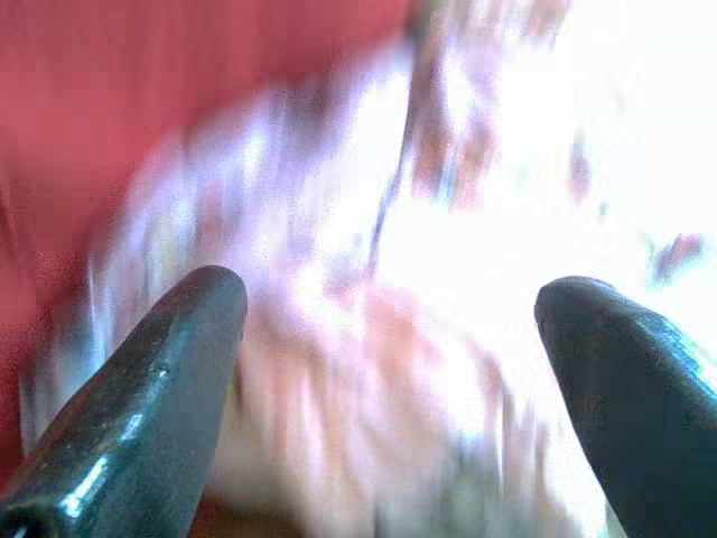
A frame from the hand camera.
Give me the range from the camera to the point at (145, 150).
35.1 cm

What depth does the camera see the point at (575, 356) at?
8.8 cm

What's the range from the camera to the point at (195, 165)?
40.8 cm

What's the depth of the point at (506, 419) in this frame?
34.4 cm

What is the true 3D distance from the point at (351, 437) to the point at (506, 419)?
12.0 cm

